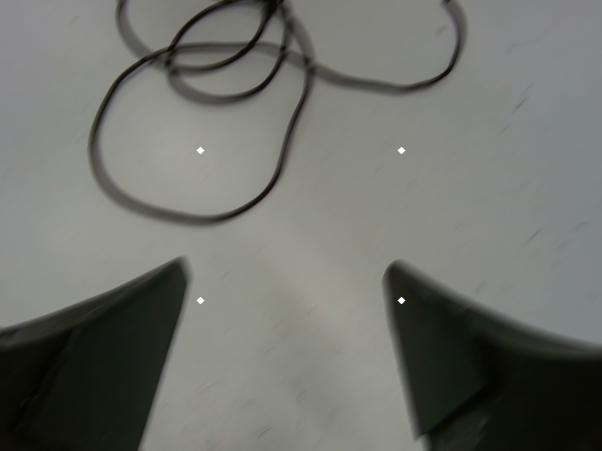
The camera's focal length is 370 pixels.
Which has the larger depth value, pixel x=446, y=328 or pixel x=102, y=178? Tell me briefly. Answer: Looks like pixel x=102, y=178.
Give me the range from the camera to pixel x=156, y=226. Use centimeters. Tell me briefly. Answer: Somewhere near 30.1 cm.
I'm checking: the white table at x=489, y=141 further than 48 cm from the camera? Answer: Nope
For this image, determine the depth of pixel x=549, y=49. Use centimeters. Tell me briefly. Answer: Depth: 37.4 cm.
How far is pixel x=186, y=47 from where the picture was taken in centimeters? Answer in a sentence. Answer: Pixel x=186, y=47 sits about 35.8 cm away.
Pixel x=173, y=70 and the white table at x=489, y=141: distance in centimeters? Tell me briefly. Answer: Looks like 30.5 cm.
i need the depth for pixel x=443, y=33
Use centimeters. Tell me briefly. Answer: Maybe 37.8 cm.
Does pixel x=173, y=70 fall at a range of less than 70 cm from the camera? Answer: Yep
